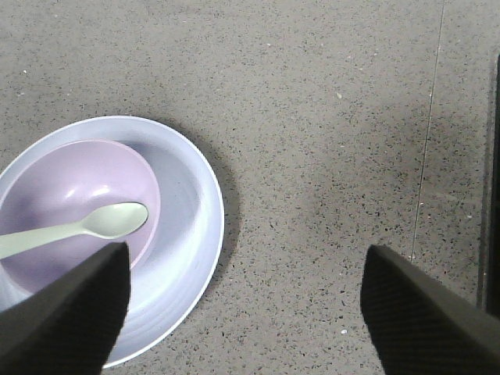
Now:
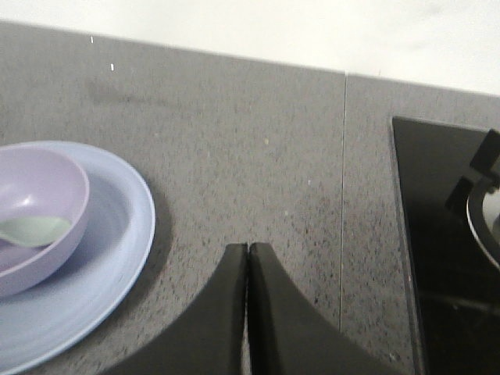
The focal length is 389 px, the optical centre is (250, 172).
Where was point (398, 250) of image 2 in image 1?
[477, 243]
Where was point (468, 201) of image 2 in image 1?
out of view
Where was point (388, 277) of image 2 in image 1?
[461, 276]
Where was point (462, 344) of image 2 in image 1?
out of view
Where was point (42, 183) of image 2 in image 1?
[115, 170]
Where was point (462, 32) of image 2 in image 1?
out of view
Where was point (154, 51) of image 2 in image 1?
out of view
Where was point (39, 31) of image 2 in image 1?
out of view
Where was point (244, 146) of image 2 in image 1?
[313, 103]
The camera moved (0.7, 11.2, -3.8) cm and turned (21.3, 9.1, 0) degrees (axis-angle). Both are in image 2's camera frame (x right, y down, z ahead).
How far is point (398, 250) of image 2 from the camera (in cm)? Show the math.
In image 1: (477, 243)
Lens distortion: small
Without the rotation = (477, 243) rotated by (-21.3, -9.1, 0) degrees = (426, 398)
Shift in y = 398 - 250 = 148 px
Pixels from centre = 398 - 172 = 226 px
Depth = (focal length * move down - pixels from centre * move ahead) / shift = (389 * 11.2 - 226 * (-3.8)) / 148 = (4356.8 - (-858.8)) / 148 = 5215.6 / 148 = 35.2 cm
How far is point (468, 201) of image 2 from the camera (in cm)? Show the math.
In image 1: out of view, so can't triangulate
Estimated depth ≈ 39.2 cm
